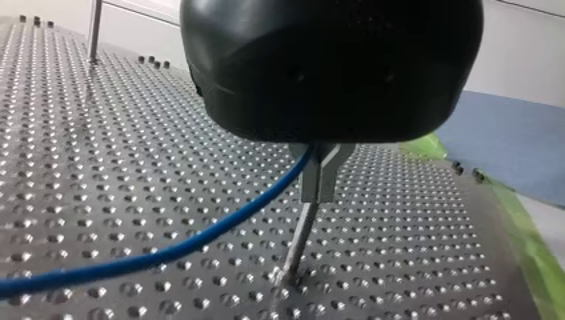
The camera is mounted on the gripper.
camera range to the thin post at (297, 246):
21.8 centimeters
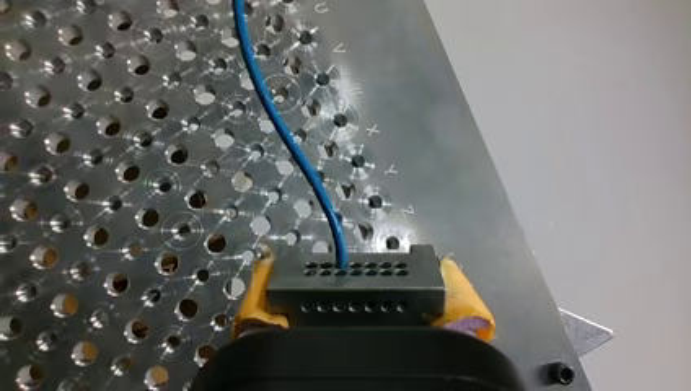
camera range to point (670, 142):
27.9 centimeters
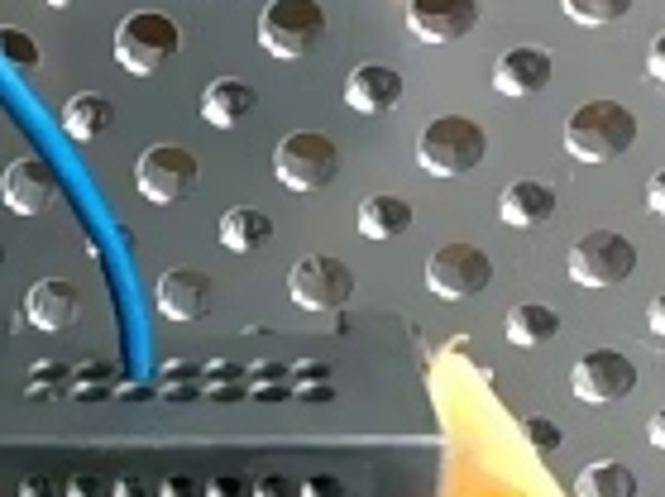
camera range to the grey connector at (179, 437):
11.1 centimeters
